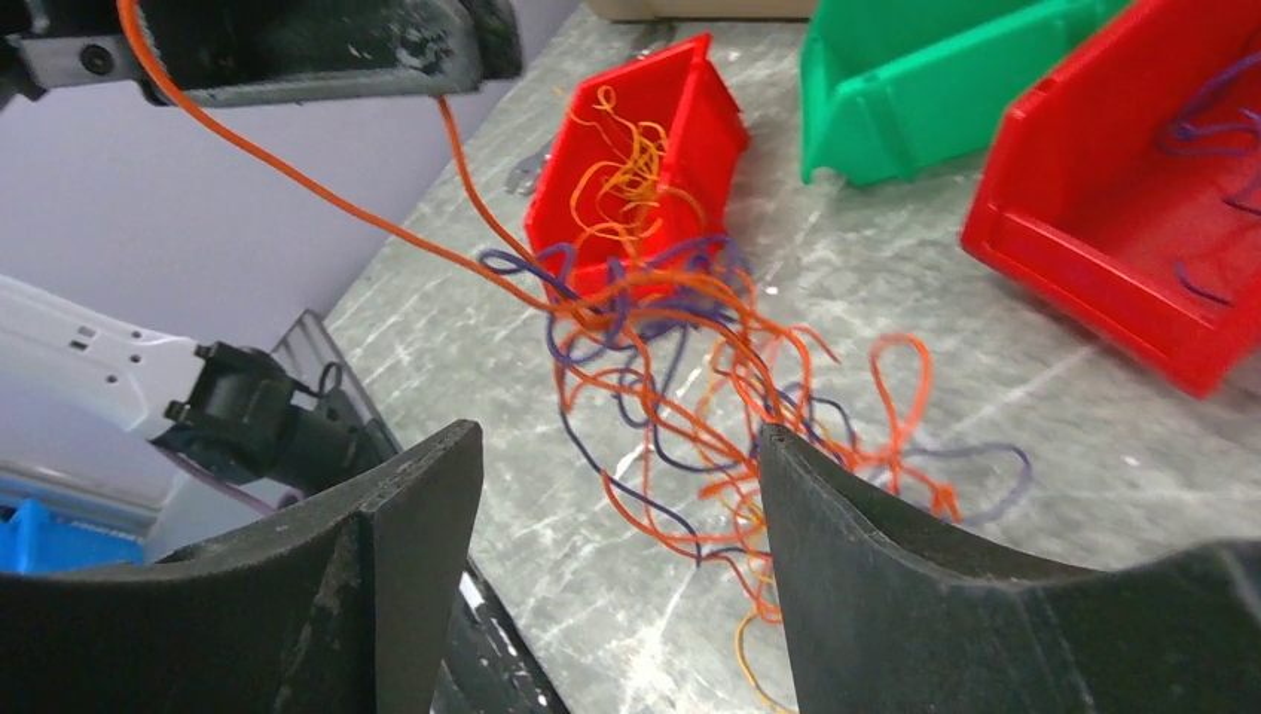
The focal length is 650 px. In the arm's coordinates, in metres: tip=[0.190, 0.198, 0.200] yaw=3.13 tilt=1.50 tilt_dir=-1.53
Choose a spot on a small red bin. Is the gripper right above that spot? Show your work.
Small red bin: at (1096, 208)
Where the gripper would land: (870, 612)
Gap right in the image ≈ 0.145 m
Gap up in the image ≈ 0.167 m
Image right, in the arm's axes = (cos(yaw), sin(yaw)) = (cos(3.13), sin(3.13)) = (-1.000, 0.012)
Image up, in the arm's axes = (-sin(yaw), cos(yaw)) = (-0.012, -1.000)
Move = gap right · image right + gap up · image up = 0.145 · (-1.000, 0.012) + 0.167 · (-0.012, -1.000) = (-0.147, -0.165) m
Target = tip + move = (0.190, 0.198) + (-0.147, -0.165) = (0.043, 0.033) m
Length of the move = √((-0.147)² + (-0.165)²) = 0.221 m
Lined up (within 0.02 m)? 0.221 ≥ 0.02, so no
